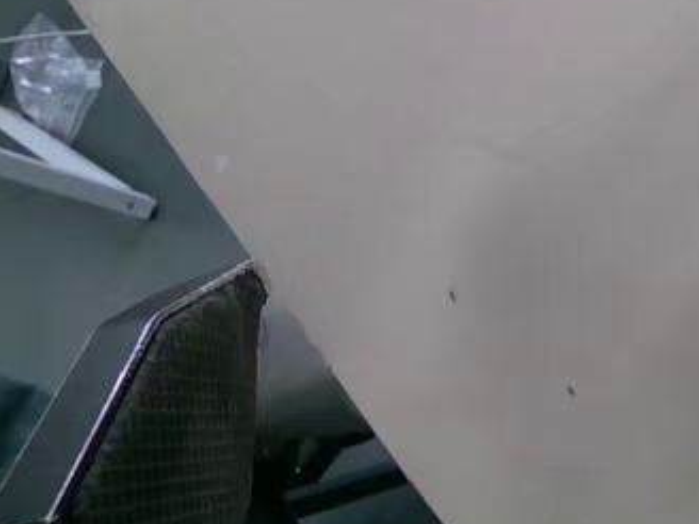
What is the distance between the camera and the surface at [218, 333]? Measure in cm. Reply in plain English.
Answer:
The distance from the camera to the surface at [218, 333] is 9.1cm.
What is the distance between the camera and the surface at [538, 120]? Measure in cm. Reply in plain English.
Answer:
The distance from the camera to the surface at [538, 120] is 17.0cm.
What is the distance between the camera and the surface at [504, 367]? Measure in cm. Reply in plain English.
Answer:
The distance from the camera to the surface at [504, 367] is 16.1cm.
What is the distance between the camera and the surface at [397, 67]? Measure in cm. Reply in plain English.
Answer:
The distance from the camera to the surface at [397, 67] is 20.0cm.
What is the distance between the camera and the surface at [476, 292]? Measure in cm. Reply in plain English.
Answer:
The distance from the camera to the surface at [476, 292] is 17.0cm.
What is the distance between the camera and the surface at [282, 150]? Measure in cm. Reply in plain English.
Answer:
The distance from the camera to the surface at [282, 150] is 22.0cm.
